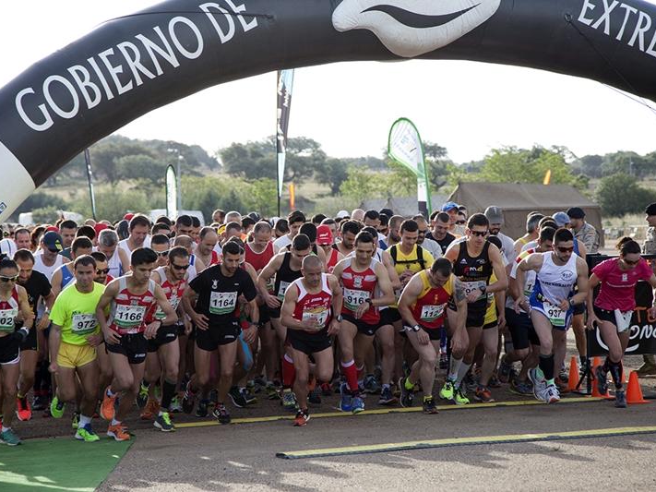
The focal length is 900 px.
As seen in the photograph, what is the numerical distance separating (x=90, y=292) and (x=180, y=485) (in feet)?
8.56

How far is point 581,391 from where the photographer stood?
11.0 meters

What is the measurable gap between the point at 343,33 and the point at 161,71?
183 cm

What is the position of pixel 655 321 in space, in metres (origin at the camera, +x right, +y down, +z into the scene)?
(4.08, 0.94, 11.12)

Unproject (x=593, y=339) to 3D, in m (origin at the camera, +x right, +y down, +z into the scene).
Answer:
(3.18, 1.12, 10.72)

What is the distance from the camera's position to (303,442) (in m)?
8.53

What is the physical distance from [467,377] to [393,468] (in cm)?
429

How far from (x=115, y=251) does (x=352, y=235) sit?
9.44 ft

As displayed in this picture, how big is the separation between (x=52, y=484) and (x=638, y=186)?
244 ft

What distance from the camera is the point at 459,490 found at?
6.73m

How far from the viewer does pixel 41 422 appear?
32.7 ft

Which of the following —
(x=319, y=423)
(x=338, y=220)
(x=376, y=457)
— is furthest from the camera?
(x=338, y=220)

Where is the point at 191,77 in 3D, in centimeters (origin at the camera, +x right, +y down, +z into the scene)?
(-130, -160, 856)

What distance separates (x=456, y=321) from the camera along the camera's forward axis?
33.5ft

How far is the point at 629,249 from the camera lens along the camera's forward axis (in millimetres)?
10014

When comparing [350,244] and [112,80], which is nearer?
[112,80]

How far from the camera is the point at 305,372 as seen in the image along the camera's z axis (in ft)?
30.9

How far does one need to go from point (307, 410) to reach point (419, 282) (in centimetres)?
185

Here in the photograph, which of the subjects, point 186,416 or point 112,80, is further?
point 186,416

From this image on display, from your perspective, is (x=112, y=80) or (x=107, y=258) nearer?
(x=112, y=80)

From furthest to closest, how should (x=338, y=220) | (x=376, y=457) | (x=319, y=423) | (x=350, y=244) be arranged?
(x=338, y=220) > (x=350, y=244) > (x=319, y=423) > (x=376, y=457)

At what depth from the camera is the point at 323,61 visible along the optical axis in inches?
358

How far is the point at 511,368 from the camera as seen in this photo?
11.6m
